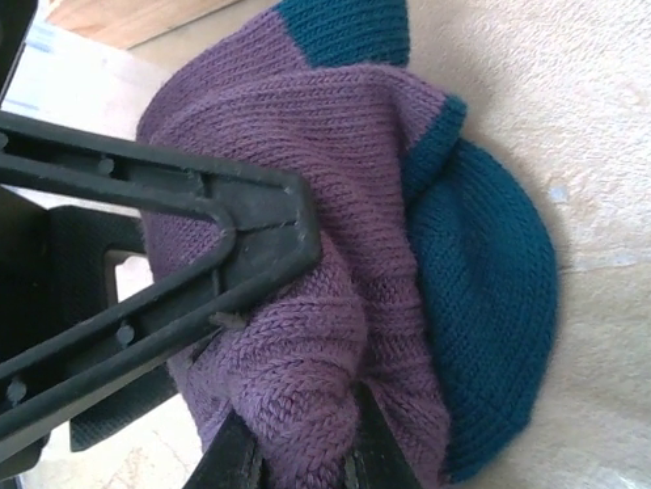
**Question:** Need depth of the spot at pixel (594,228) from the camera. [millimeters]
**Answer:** 89 mm.

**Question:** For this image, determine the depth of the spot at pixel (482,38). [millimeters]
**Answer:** 112 mm.

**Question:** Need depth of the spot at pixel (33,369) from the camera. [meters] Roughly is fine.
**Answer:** 0.07 m.

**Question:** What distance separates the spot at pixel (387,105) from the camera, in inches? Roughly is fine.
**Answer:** 4 in.

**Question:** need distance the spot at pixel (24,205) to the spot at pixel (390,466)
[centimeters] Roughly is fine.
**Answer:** 10 cm.

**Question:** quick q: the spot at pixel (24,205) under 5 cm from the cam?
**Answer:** No.

